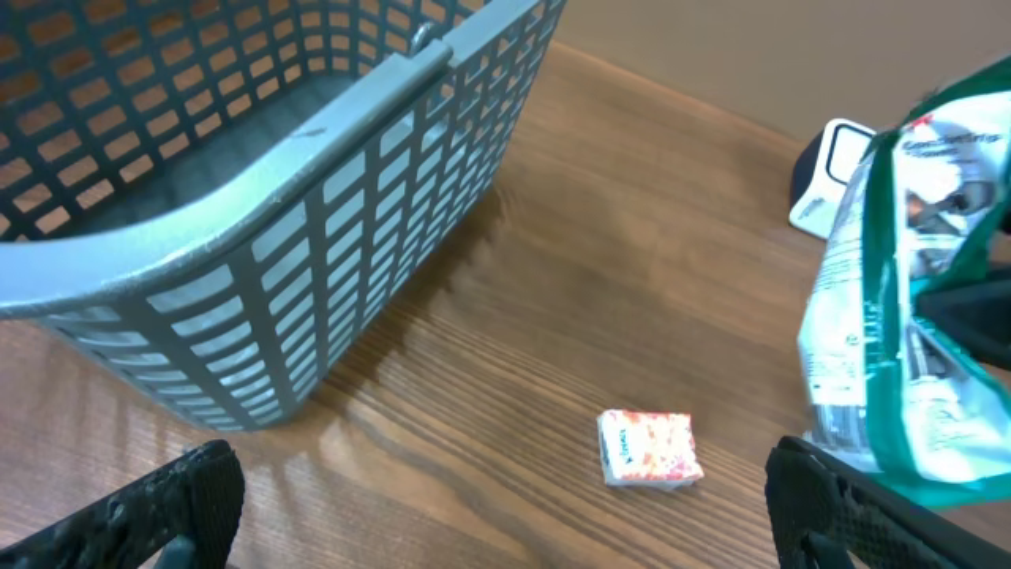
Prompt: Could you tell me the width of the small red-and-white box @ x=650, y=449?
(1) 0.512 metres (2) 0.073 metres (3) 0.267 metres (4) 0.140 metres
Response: (2)

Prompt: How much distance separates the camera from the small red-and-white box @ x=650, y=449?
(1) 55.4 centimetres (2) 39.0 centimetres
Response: (2)

